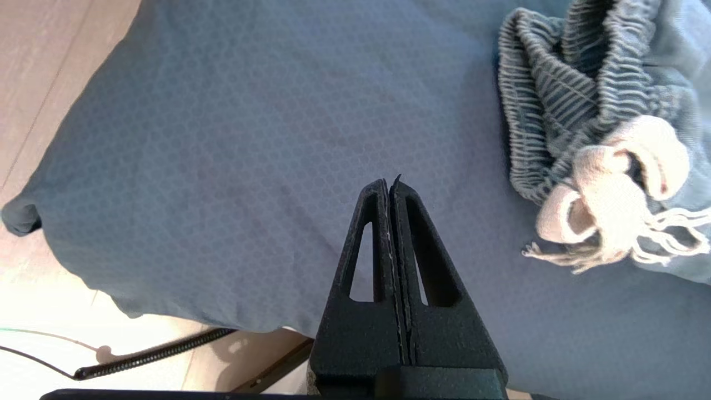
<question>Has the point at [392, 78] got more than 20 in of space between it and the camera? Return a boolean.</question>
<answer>false</answer>
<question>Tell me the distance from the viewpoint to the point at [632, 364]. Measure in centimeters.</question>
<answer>28.7 cm</answer>
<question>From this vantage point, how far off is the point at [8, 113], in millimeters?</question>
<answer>708 mm</answer>
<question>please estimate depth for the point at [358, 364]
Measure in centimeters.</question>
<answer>6.9 cm</answer>
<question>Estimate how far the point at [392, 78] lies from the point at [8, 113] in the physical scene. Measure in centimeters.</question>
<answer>84.0 cm</answer>
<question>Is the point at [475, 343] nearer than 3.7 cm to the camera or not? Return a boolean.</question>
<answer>false</answer>
